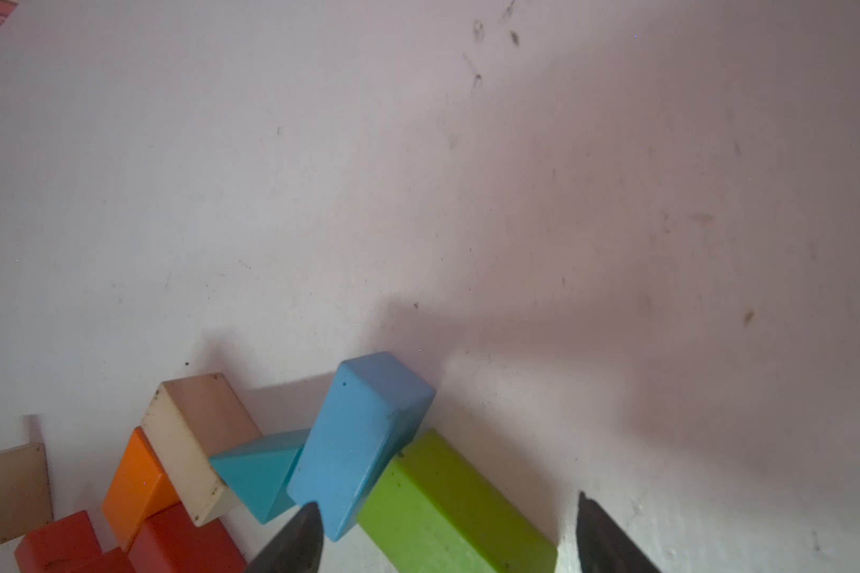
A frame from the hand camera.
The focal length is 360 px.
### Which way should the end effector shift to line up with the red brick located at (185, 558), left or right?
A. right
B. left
B

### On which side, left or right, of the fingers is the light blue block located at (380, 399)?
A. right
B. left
B

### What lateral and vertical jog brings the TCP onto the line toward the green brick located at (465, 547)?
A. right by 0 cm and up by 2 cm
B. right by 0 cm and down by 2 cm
B

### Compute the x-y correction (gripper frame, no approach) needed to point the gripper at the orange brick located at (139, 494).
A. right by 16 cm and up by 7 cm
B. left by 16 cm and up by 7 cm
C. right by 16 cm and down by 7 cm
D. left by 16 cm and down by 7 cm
D

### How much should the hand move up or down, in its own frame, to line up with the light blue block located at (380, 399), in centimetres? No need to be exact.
Up by 1 cm

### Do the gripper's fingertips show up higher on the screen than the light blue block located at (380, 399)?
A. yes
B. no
B

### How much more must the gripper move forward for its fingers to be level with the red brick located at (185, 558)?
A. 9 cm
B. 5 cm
B

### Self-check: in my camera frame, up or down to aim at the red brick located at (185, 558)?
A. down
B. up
A

